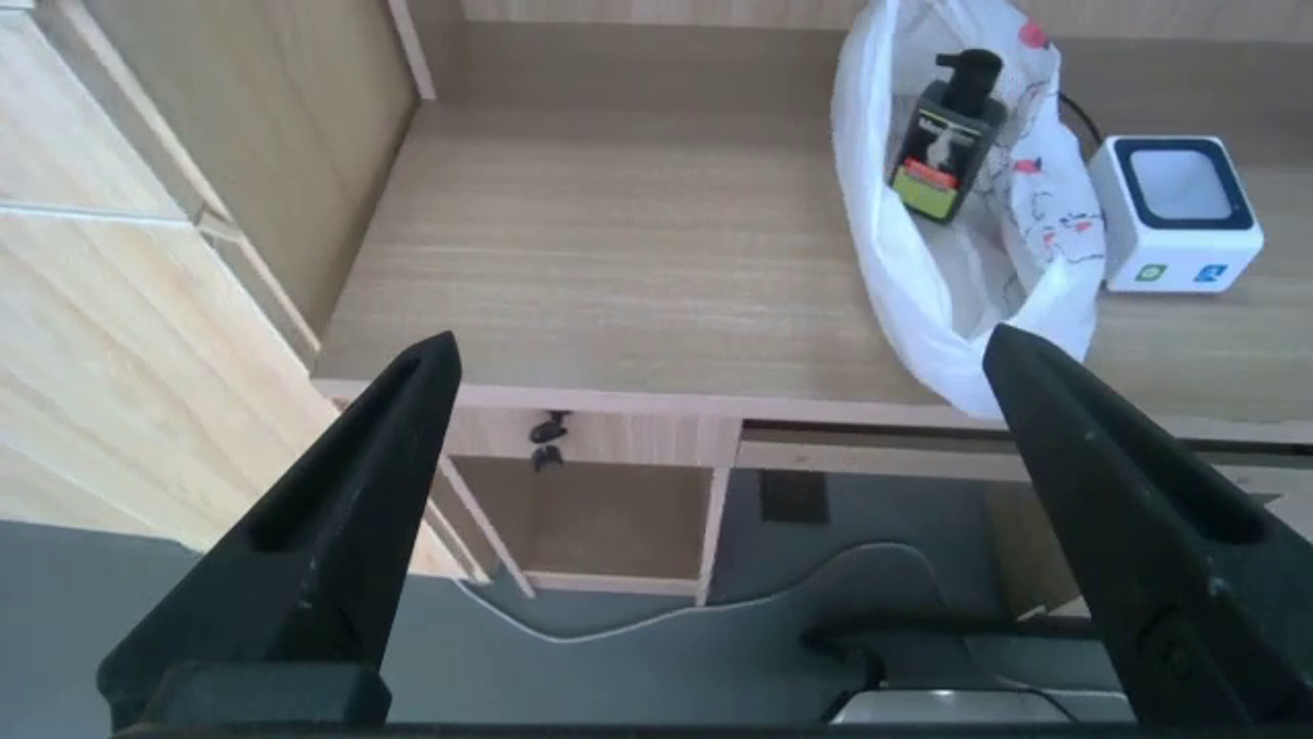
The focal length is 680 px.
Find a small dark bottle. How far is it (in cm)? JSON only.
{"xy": [959, 115], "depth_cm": 49.9}
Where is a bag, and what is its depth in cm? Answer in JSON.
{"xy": [977, 274], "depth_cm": 54.3}
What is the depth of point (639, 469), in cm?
109.6
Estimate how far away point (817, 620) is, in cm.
108.5
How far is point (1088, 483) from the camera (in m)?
0.099
